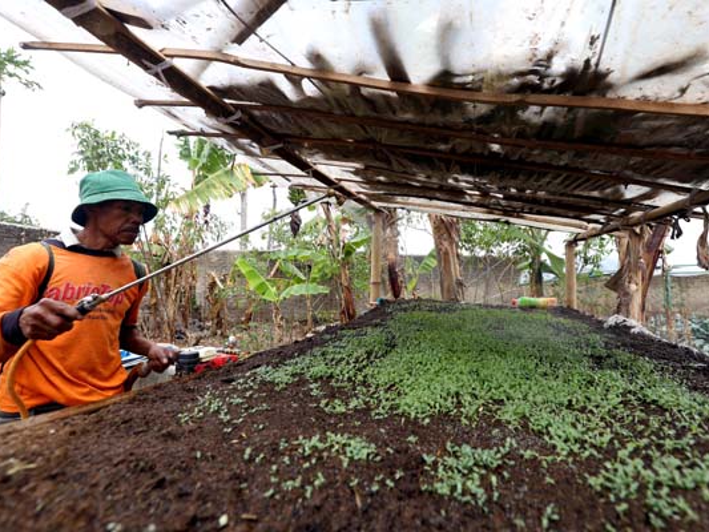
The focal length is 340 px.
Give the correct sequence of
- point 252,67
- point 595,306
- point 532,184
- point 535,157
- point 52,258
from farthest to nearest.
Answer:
point 595,306 > point 532,184 > point 535,157 > point 52,258 > point 252,67

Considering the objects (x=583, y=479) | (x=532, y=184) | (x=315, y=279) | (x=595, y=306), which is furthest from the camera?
(x=595, y=306)

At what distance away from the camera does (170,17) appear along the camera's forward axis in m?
1.30

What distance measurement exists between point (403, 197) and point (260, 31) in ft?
9.79

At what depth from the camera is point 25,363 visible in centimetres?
171

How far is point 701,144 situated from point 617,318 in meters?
3.03

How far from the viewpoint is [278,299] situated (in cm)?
549

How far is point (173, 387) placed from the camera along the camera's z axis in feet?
6.29

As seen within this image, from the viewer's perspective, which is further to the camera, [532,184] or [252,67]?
[532,184]

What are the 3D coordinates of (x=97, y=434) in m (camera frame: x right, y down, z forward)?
(-0.97, 0.64, 1.34)

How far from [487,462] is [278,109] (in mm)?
1957

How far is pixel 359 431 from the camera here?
1419 millimetres

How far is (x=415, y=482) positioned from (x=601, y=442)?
2.63 ft

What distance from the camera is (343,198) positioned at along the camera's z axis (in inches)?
149

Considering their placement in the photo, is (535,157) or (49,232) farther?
(49,232)

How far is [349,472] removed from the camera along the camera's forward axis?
1147 millimetres

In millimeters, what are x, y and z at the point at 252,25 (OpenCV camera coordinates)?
(-384, -909, 1310)

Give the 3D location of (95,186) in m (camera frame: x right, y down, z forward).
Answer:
(-1.35, -0.41, 1.86)

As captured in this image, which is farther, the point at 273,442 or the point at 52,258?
the point at 52,258

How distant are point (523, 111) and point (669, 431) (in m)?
1.53

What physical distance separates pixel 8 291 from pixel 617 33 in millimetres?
2571

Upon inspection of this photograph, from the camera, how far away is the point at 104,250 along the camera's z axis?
1.96m

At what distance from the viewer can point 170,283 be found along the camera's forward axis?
238 inches
